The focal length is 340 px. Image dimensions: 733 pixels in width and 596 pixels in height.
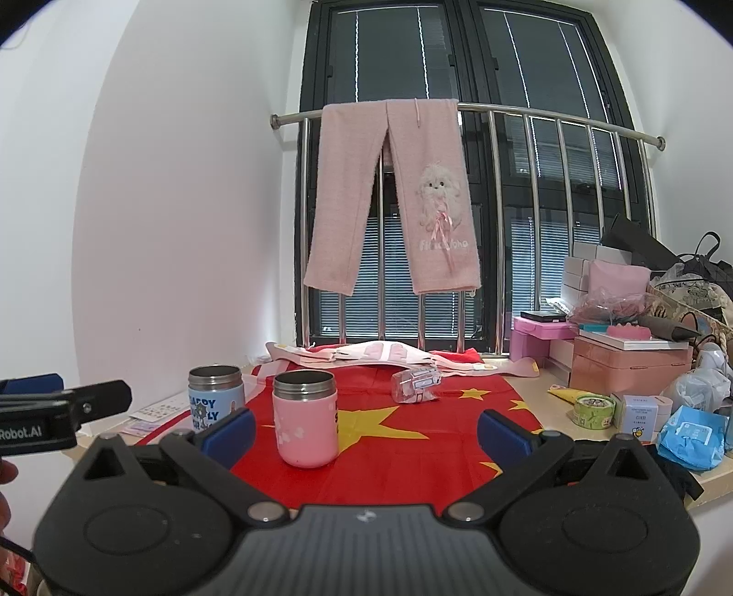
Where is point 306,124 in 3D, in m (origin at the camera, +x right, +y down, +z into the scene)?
(-0.229, -0.756, 1.075)

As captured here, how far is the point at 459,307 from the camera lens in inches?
43.06

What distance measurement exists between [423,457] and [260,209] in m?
0.975

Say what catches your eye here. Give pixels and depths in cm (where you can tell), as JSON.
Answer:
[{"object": "clear glass cup", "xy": [416, 385]}, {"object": "blue packet", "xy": [692, 436]}, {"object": "blue cup", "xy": [214, 394], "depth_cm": 41.4}, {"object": "pink cup", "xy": [306, 420], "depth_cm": 39.1}, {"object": "tape roll", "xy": [593, 411], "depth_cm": 47.1}]

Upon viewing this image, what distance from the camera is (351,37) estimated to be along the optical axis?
112.8cm

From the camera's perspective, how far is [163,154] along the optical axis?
1.879 ft

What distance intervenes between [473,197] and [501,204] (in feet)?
0.413

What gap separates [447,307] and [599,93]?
1252 millimetres

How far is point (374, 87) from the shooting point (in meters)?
1.152

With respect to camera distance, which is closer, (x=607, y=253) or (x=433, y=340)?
(x=607, y=253)

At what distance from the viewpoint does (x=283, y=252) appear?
125.8 centimetres

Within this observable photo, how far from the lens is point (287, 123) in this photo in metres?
1.097

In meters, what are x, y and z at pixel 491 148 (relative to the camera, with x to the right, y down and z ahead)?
(0.425, -0.631, 1.007)

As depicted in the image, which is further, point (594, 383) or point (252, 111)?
point (252, 111)

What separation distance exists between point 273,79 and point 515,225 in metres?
1.073

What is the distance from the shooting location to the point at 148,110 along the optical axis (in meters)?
0.487

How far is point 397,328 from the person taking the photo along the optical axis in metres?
1.192

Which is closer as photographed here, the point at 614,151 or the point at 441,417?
the point at 441,417
